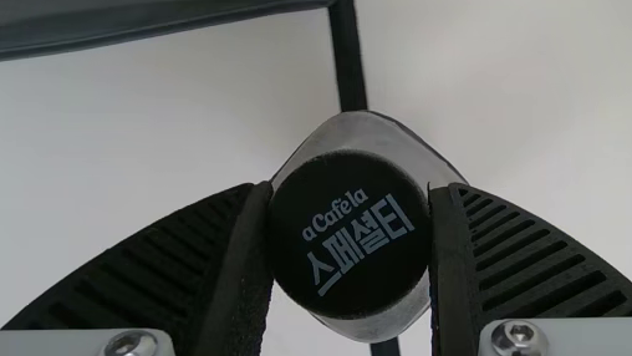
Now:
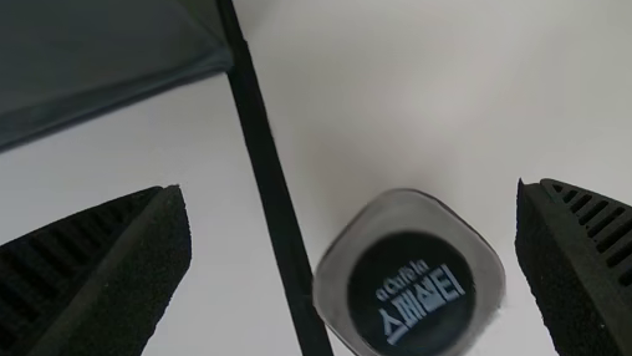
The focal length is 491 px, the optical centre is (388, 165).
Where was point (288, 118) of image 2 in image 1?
[381, 64]
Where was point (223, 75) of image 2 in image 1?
[323, 9]
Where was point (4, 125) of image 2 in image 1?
[108, 20]
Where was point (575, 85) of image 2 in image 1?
out of view
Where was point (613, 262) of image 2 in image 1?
on the gripper
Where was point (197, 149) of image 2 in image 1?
[287, 78]
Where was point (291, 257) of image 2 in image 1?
hidden
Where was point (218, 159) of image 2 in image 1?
[306, 92]
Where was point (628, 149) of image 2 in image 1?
out of view
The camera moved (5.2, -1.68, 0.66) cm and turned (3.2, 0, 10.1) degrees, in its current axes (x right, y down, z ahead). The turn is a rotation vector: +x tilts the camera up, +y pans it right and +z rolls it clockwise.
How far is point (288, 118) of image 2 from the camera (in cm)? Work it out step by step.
Match in image 1: (381, 64)
Lens distortion: small
Corrected for the turn = (381, 64) rotated by (-3.2, 0, -10.1) degrees = (366, 95)
Shift in x = 366 - 288 = 78 px
Pixels from centre = 366 - 388 = -22 px
Depth = (focal length * move right - pixels from centre * move ahead) / shift = (491 * 5.2 - (-22) * 0.66) / 78 = (2553.2 - (-14.52)) / 78 = 2567.72 / 78 = 32.9 cm
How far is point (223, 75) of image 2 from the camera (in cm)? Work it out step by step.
Match in image 1: (323, 9)
Lens distortion: small
Corrected for the turn = (323, 9) rotated by (-3.2, 0, -10.1) degrees = (300, 52)
Shift in x = 300 - 223 = 77 px
Pixels from centre = 300 - 388 = -88 px
Depth = (focal length * move right - pixels from centre * move ahead) / shift = (491 * 5.2 - (-88) * 0.66) / 77 = (2553.2 - (-58.08)) / 77 = 2611.28 / 77 = 33.9 cm
